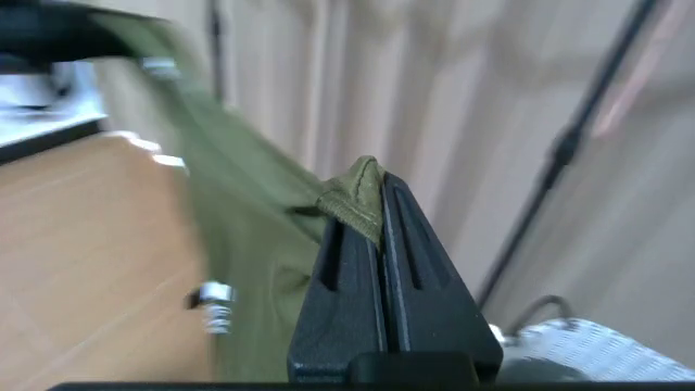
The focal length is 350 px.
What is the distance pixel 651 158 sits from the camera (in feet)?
2.182

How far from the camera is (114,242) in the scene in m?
1.264

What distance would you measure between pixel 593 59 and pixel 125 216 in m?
1.530

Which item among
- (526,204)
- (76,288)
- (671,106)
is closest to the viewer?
(671,106)

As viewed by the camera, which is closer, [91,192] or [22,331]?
[22,331]

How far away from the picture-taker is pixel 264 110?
109.5 cm

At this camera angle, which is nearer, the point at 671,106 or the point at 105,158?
the point at 671,106

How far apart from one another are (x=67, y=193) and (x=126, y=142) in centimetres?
40.2

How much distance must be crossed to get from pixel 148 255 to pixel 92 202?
0.421 meters

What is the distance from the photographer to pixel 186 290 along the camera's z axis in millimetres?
1136

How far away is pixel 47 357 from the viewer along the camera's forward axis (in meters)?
0.946

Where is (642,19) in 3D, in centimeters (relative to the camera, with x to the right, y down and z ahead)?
(40.5, -24.6, 48.1)

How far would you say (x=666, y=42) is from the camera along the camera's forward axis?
0.572 metres

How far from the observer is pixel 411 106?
32.69 inches

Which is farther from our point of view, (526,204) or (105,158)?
(105,158)

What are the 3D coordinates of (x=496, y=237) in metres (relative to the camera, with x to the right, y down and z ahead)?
(0.384, 0.102, 0.910)

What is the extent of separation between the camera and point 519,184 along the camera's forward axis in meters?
0.802

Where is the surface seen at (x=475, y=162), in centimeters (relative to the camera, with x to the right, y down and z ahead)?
(30.0, -8.3, 83.1)

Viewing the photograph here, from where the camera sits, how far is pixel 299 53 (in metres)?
0.888

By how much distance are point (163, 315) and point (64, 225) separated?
2.028 ft

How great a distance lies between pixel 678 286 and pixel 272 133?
42.64 inches

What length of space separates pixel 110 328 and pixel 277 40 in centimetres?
94.7

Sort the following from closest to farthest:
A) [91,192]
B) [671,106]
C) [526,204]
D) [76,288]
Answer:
[671,106], [526,204], [76,288], [91,192]
